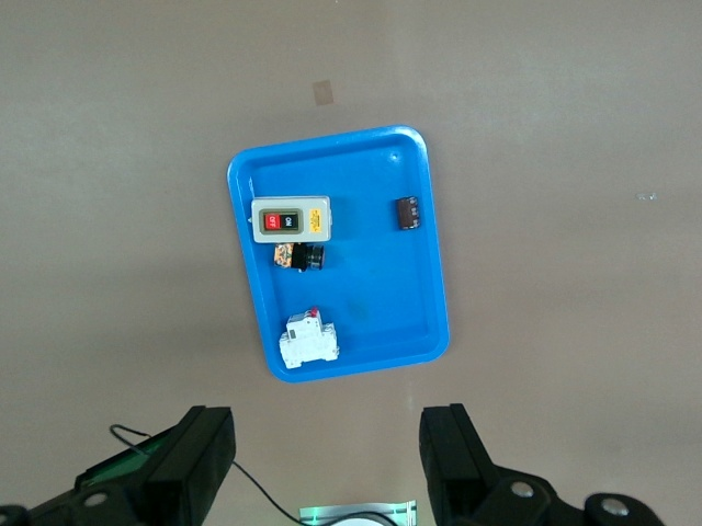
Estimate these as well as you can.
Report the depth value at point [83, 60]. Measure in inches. about 21.5 in
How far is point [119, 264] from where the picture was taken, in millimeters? about 603 mm
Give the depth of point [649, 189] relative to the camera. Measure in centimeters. about 59.8 cm
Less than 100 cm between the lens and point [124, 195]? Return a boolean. true
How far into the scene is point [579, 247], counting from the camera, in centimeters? about 61.3 cm
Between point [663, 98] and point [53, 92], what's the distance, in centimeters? about 81.4 cm
